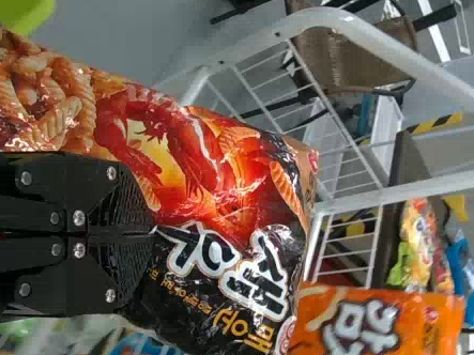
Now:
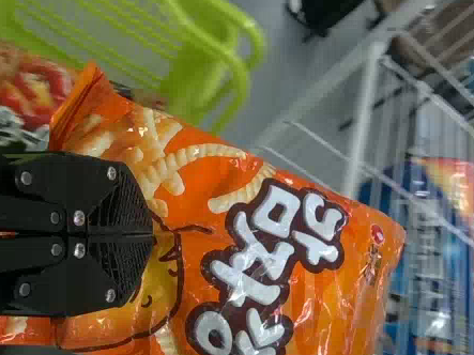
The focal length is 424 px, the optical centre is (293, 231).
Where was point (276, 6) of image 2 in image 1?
out of view
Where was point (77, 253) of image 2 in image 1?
on the gripper
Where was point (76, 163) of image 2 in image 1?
on the gripper
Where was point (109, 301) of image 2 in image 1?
on the gripper
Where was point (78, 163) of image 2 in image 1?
on the gripper
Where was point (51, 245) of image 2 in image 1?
on the gripper
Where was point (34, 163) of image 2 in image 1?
on the gripper
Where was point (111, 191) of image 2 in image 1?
on the gripper
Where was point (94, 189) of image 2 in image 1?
on the gripper
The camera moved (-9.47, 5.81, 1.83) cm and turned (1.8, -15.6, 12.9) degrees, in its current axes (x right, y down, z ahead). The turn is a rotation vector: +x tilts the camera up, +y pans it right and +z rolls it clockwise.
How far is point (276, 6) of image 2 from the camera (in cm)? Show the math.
Match in image 1: out of view, so can't triangulate
Depth ~ 193.3 cm
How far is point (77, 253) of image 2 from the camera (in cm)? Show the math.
Match in image 1: it moves with the camera, so can't triangulate
Depth ~ 12.7 cm
